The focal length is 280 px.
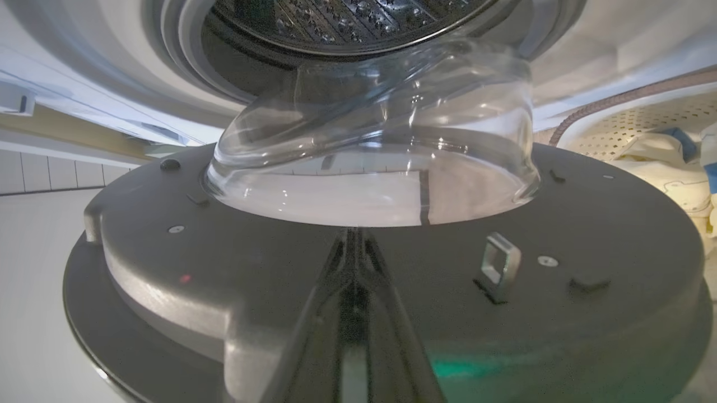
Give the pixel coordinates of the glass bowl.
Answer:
[369,140]

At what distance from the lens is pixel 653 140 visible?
33.9 centimetres

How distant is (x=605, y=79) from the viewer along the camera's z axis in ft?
0.856

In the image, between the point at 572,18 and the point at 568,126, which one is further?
the point at 568,126

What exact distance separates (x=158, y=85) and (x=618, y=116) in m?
0.531

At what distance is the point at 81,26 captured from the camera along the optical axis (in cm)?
17.5

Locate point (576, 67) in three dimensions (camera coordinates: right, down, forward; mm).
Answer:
(204, -125, 250)

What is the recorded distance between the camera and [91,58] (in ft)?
0.685

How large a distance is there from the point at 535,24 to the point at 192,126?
38.1 cm

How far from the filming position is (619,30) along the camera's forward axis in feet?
0.610

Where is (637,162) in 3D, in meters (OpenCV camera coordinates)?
(0.378, -0.052, 0.357)

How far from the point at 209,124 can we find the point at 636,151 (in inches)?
22.56

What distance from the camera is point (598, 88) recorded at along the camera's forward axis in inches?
11.13

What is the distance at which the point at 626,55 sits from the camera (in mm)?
215

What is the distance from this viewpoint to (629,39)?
194 mm

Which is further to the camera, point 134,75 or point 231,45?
point 231,45

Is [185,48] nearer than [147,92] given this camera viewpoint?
Yes

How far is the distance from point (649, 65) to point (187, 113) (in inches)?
18.10
